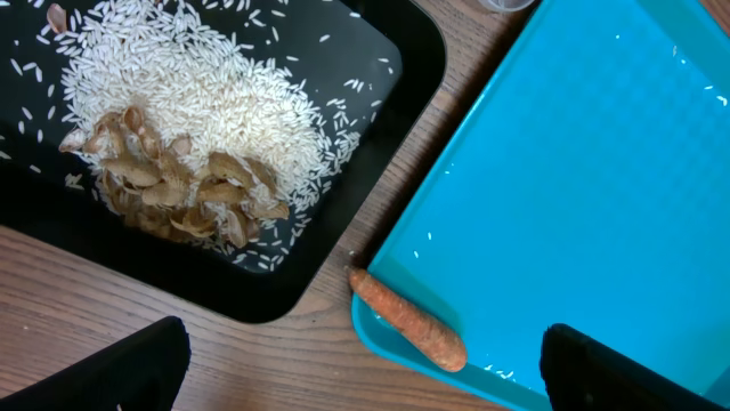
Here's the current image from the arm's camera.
do i go right to grab the carrot?
[1] Yes [2] No
Answer:
1
Left or right of the claw is the black tray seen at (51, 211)?
[1] right [2] left
Answer:
2
Camera distance of the carrot?
[1] 24 centimeters [2] 13 centimeters
Answer:
1
What distance separates the black tray from the camera?
[1] 19 centimeters [2] 12 centimeters
Answer:
1
